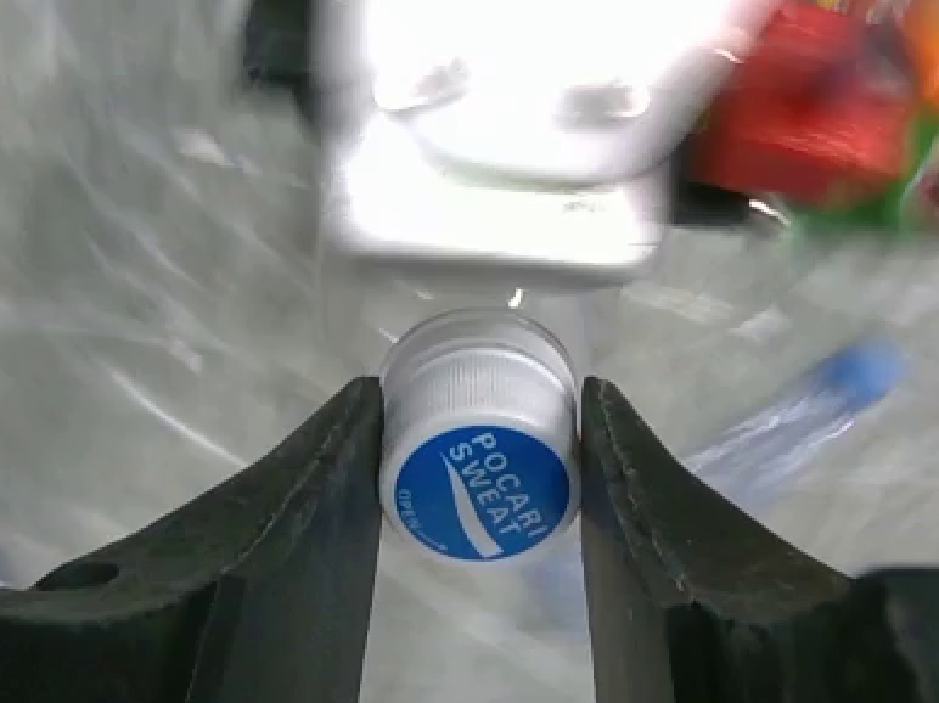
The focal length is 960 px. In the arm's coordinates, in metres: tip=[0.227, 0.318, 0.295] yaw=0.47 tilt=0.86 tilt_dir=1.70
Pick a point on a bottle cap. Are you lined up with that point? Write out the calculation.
Bottle cap: pixel (478, 482)
Going straight down, the gripper lands at: (480, 402)
Gap right in the picture ≈ -0.006 m
Gap up in the picture ≈ -0.007 m
Picture right, in the arm's axes = (cos(yaw), sin(yaw)) = (cos(0.47), sin(0.47)) = (0.892, 0.453)
Picture up, in the arm's axes = (-sin(yaw), cos(yaw)) = (-0.453, 0.892)
Move = gap right · picture right + gap up · picture up = -0.006 · (0.892, 0.453) + (-0.007) · (-0.453, 0.892) = (-0.002, -0.009) m
Goal = tip + move = (0.227, 0.318) + (-0.002, -0.009) = (0.225, 0.309) m
Distance to move = √((-0.002)² + (-0.009)²) = 0.009 m
Lined up (within 0.02 m)? 0.009 < 0.02, so yes
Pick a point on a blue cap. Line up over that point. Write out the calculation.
Blue cap: pixel (867, 368)
Going straight down, the gripper lands at: (480, 402)
Gap right in the picture ≈ 0.316 m
Gap up in the picture ≈ -0.057 m, after correcting for the viewing angle (in raw pixels, the point is above the landing spot)
Picture right, in the arm's axes = (cos(yaw), sin(yaw)) = (cos(0.47), sin(0.47)) = (0.892, 0.453)
Picture up, in the arm's axes = (-sin(yaw), cos(yaw)) = (-0.453, 0.892)
Move = gap right · picture right + gap up · picture up = 0.316 · (0.892, 0.453) + (-0.057) · (-0.453, 0.892) = (0.308, 0.092) m
Goal = tip + move = (0.227, 0.318) + (0.308, 0.092) = (0.535, 0.410) m
Distance to move = √(0.308² + 0.092²) = 0.321 m
Lined up to begin with (within 0.02 m)? 0.321 ≥ 0.02, so no
